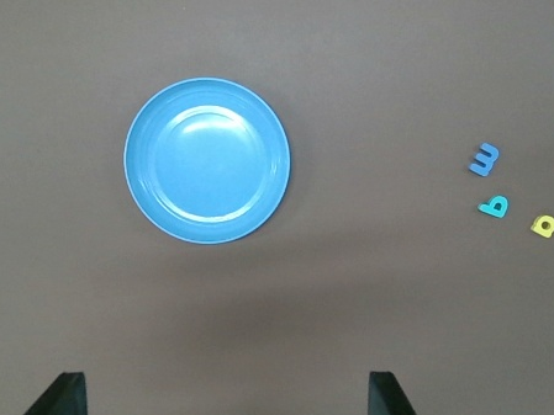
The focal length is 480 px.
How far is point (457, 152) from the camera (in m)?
0.58
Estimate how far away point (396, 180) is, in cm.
58.7
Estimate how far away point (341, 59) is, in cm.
56.9
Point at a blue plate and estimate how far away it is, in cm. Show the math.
Location: (207, 159)
Endpoints: (148, 102), (265, 219)
Size in the image = √((265 − 148)² + (219 − 102)²) = 165 px
Physical size ≈ 19.8 cm
Distance = focal length × physical size / size in the image = 480 × 19.8 / 165 = 57.6 cm
